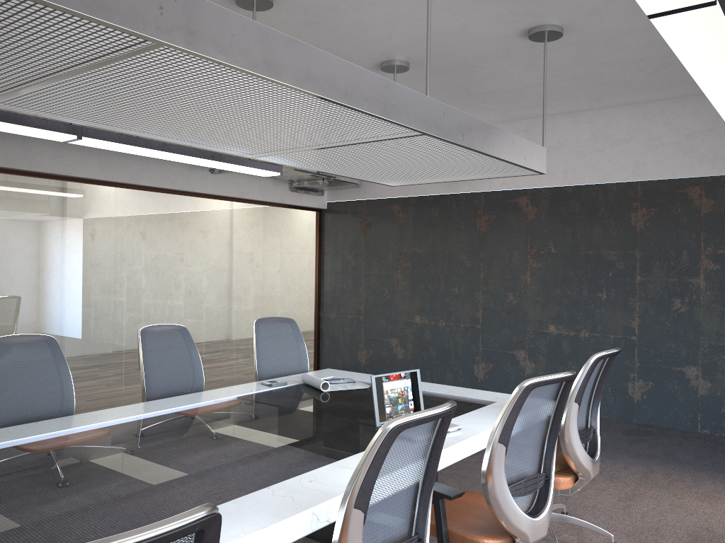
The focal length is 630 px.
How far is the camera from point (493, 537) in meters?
2.63

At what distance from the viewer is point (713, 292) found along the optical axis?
6.16 metres

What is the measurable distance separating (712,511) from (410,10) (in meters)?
3.93

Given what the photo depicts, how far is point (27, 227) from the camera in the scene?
233 inches

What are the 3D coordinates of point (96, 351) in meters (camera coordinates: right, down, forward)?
(-2.75, 0.83, 6.48)

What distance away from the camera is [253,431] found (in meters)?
3.17

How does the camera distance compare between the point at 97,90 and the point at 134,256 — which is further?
the point at 134,256

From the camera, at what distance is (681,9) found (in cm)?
207

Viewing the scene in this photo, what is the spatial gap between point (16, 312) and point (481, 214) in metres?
5.13

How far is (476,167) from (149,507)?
3.20 meters

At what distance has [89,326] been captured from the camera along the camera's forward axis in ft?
21.1

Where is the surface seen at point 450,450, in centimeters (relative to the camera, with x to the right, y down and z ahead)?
(41, 84, 293)

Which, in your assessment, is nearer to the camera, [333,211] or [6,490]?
[6,490]

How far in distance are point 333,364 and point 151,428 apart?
5950 millimetres

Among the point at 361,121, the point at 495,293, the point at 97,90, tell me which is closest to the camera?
the point at 97,90

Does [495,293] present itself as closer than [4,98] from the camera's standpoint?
No

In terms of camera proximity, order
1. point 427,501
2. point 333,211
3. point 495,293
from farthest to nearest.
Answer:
1. point 333,211
2. point 495,293
3. point 427,501

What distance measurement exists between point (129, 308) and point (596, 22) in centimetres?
525

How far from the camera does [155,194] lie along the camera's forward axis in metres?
7.01

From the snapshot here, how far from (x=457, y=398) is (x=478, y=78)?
3.16m

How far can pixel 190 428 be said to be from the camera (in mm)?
3204

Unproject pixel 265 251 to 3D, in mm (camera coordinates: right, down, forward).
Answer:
(-1289, -269, 8374)

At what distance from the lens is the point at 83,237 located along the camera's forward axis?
250 inches
